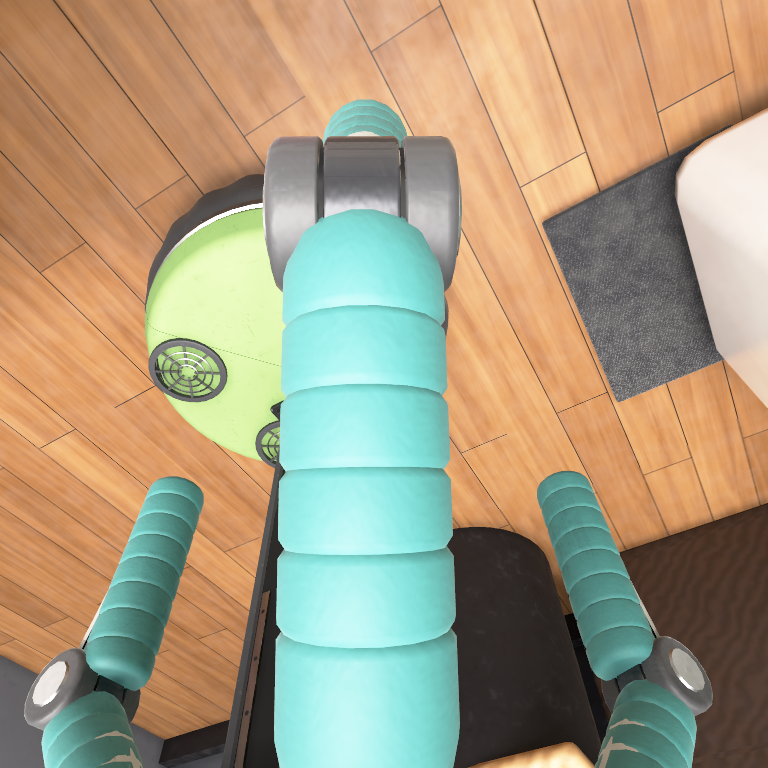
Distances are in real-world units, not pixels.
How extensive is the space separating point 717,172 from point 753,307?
0.222 meters

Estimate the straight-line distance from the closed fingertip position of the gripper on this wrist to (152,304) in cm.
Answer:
93.1

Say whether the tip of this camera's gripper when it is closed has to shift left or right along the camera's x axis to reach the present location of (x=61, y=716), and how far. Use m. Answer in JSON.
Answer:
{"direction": "left", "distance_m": 0.054}

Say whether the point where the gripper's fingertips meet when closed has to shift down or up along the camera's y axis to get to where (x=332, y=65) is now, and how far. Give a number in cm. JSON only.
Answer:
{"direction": "up", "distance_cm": 53.4}

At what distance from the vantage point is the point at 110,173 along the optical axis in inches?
41.40

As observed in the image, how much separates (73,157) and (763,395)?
1.328m

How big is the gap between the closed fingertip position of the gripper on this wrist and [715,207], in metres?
0.970

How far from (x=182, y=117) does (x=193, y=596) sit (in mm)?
1449

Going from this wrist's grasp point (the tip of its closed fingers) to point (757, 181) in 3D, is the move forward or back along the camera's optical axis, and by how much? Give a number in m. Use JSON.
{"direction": "forward", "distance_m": 0.705}

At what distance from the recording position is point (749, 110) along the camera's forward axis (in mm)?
1012

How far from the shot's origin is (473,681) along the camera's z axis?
132.8cm

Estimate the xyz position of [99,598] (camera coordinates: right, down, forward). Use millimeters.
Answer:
(-911, 687, 1841)

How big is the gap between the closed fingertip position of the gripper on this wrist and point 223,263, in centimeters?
83.8

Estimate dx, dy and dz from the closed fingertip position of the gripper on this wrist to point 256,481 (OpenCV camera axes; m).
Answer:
(-0.338, 0.257, 1.406)

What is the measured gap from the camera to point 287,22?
91.8 cm

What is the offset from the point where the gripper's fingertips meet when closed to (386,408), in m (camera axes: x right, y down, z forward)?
(0.003, -0.002, -0.092)

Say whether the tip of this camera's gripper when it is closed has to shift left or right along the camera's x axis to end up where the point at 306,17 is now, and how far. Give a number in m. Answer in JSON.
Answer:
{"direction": "left", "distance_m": 0.120}

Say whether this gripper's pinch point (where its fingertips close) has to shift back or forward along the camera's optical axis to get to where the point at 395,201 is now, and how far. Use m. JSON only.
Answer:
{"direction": "back", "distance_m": 0.087}

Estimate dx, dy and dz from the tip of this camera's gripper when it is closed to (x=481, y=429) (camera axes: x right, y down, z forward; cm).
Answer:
(24.9, 11.0, 131.3)

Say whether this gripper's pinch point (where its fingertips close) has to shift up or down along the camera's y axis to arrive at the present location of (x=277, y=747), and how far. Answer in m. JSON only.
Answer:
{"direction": "down", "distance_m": 0.021}
